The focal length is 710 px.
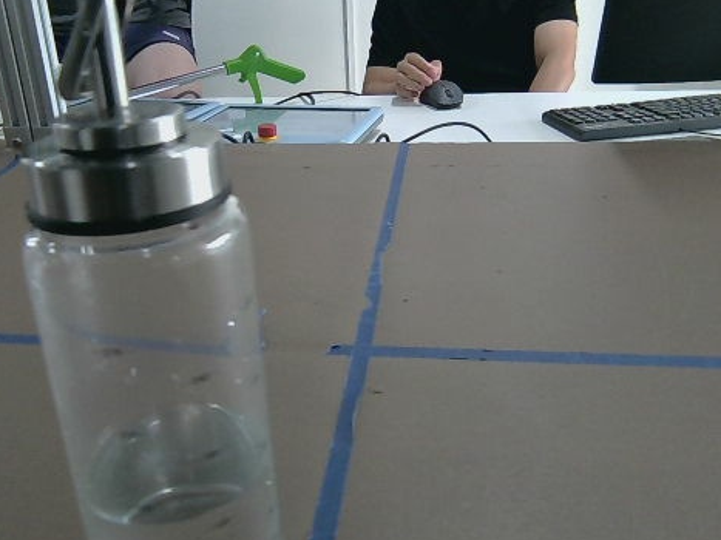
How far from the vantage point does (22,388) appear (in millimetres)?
371

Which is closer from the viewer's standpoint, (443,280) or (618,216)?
(443,280)

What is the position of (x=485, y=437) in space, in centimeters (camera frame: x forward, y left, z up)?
(32.9, -5.6, -7.6)

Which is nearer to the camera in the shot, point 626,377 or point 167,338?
point 167,338

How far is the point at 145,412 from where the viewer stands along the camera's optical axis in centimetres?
18.8

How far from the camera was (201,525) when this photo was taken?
207 mm

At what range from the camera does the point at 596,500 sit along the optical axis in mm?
293

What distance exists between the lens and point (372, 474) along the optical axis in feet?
1.013

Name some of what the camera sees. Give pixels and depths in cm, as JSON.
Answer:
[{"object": "keyboard", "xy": [687, 113], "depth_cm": 112.9}]

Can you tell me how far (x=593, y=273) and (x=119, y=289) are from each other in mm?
363

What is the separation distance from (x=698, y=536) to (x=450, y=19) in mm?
1456

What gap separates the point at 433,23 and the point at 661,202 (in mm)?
1125

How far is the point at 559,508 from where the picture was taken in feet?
0.951

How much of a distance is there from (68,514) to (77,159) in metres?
0.183

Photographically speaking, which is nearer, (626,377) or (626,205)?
(626,377)

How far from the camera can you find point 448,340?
0.403 m

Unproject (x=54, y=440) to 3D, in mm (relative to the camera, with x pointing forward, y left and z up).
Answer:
(332, 142, -79)

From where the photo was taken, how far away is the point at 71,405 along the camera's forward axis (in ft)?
0.631
